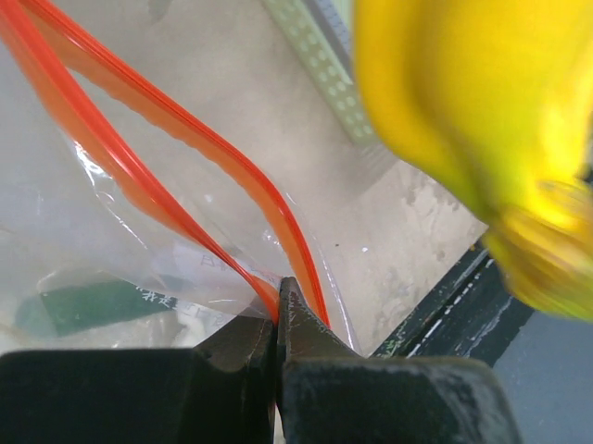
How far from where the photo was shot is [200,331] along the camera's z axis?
0.986ft

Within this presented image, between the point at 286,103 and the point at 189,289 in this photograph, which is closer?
the point at 189,289

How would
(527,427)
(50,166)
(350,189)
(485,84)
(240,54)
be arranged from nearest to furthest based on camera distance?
(485,84), (50,166), (240,54), (350,189), (527,427)

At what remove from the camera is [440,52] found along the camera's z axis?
3.56 inches

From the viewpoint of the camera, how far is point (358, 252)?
363 mm

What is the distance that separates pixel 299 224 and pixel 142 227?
13.4cm

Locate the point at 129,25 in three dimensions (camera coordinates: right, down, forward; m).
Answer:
(-0.127, -0.148, 0.263)

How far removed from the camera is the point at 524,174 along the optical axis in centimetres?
10.0

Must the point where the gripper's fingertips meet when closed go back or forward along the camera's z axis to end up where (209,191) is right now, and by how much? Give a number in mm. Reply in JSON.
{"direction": "forward", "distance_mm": 150}

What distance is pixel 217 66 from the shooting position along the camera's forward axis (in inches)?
11.54

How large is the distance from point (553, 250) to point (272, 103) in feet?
0.86

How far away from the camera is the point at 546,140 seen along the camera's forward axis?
3.76 inches

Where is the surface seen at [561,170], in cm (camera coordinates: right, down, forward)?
(7.5, -1.6, 10.2)

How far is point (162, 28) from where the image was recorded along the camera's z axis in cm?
27.4

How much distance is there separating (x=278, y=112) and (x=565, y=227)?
0.26 meters

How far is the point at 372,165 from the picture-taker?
36.5 centimetres

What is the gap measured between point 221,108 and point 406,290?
0.869ft

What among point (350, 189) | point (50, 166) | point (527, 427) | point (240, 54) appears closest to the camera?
point (50, 166)

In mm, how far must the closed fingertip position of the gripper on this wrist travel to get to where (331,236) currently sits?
204

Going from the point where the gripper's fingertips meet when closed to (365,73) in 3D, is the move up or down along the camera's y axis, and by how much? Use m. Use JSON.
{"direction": "up", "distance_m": 0.072}

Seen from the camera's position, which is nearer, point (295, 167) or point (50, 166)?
point (50, 166)

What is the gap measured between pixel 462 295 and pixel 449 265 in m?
0.04

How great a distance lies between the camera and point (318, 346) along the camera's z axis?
0.262 ft

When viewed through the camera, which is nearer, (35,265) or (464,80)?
(464,80)

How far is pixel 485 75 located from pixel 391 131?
0.03 meters

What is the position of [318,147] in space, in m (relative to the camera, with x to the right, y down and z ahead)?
(0.016, -0.073, 0.337)

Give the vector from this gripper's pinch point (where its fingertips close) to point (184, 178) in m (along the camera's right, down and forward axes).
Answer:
(-0.085, -0.062, 0.141)
